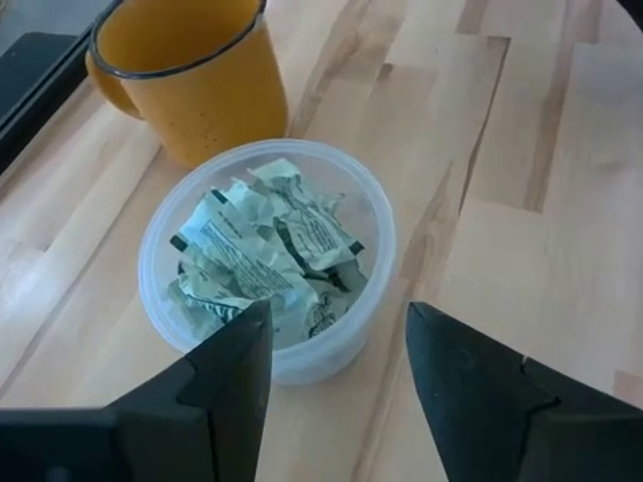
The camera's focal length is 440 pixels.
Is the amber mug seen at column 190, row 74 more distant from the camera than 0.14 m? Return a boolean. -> True
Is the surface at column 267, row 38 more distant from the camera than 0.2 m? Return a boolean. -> True
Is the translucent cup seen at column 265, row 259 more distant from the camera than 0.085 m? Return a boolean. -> True
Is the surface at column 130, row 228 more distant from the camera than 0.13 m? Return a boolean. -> True
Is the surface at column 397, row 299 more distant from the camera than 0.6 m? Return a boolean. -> False
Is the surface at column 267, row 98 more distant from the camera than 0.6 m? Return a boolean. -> False
